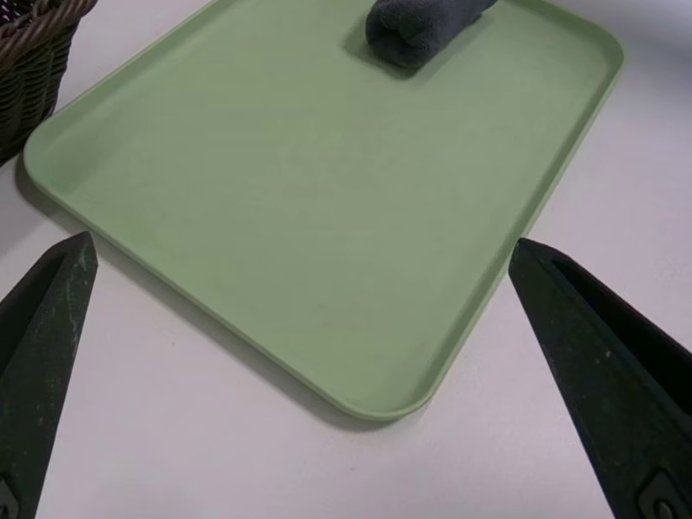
1. How far is the green tray located at 315,214 away from the surface at 415,282? A rough figure will do. Answer in a sentence.
The surface at 415,282 lies at a distance from the green tray located at 315,214 of about 3 inches.
2. How far into the scene is the rolled dark grey towel located at 432,6, counting from the camera? A rough figure will do. Answer in a sentence.
From the viewpoint of this photo, the rolled dark grey towel located at 432,6 is 15 inches away.
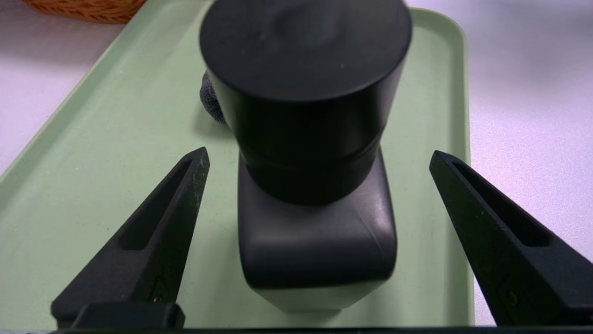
3. How far is the surface at 419,283 away from the surface at 150,272? A rough figure will do. Answer in a sentence.
The surface at 150,272 lies at a distance from the surface at 419,283 of about 5 inches.
4. How far into the scene is the surface at 219,269, counting from the camera? A rough figure will do. Answer in a sentence.
From the viewpoint of this photo, the surface at 219,269 is 6 inches away.
